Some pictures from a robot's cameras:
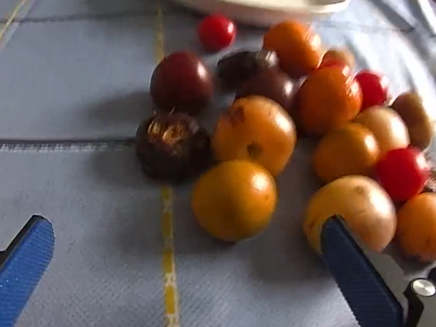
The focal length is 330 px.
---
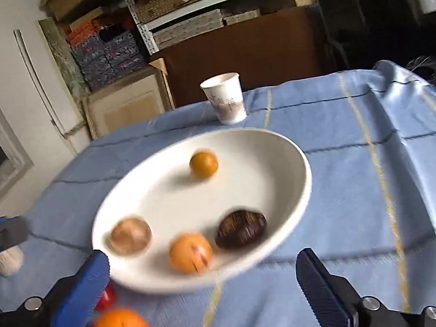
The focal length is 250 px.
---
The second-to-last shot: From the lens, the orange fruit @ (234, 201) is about five inches away.
